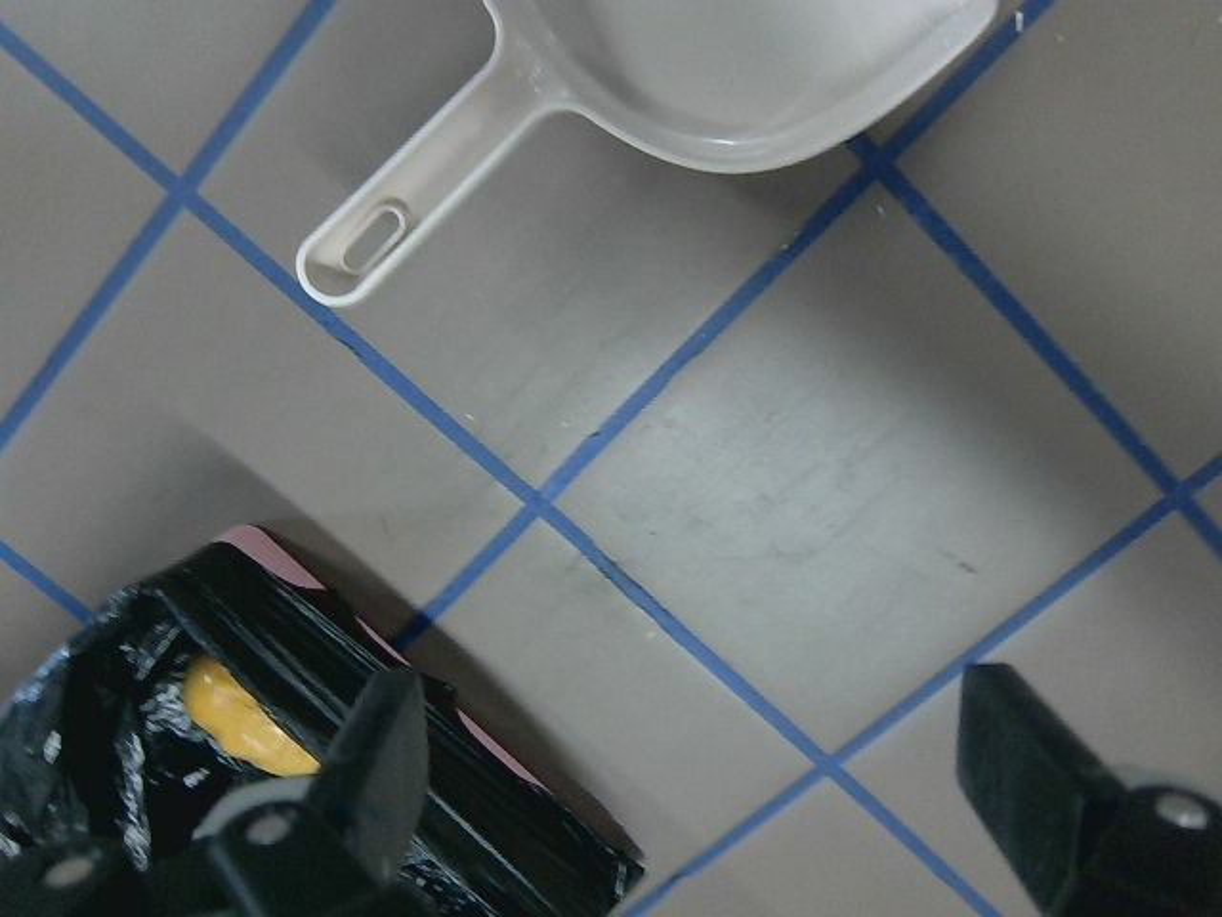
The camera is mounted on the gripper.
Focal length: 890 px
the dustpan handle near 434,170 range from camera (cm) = 37
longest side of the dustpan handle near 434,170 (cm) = 15
